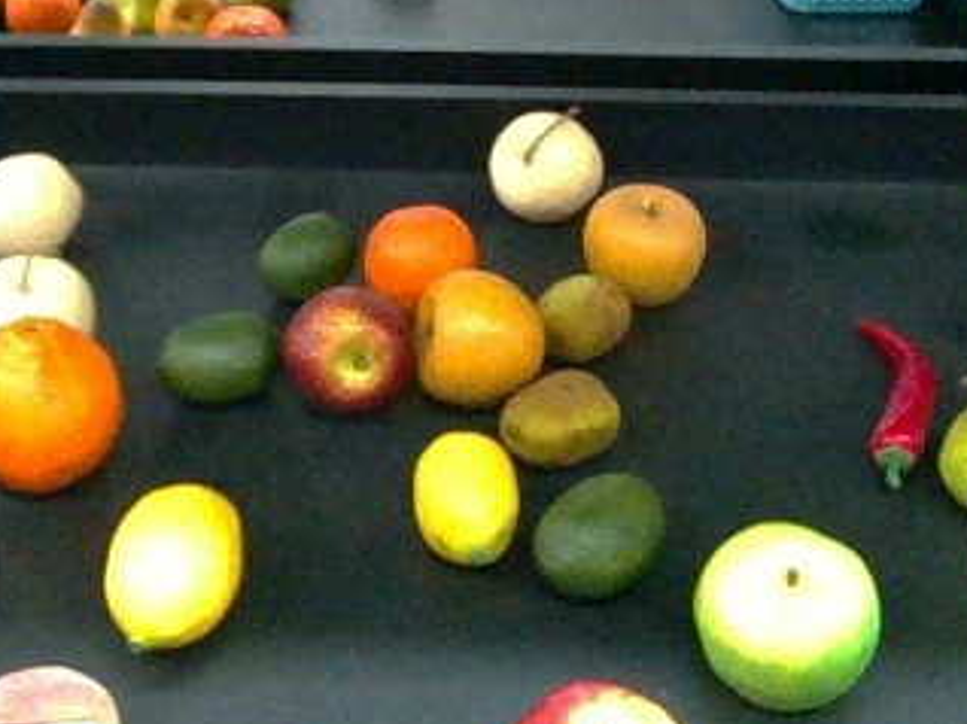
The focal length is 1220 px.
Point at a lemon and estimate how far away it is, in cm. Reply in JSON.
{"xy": [174, 567], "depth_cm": 60.0}
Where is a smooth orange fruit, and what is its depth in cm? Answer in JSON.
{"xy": [41, 393], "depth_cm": 67.5}
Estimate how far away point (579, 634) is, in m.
0.62
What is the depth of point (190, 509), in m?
0.62
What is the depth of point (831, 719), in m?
0.58
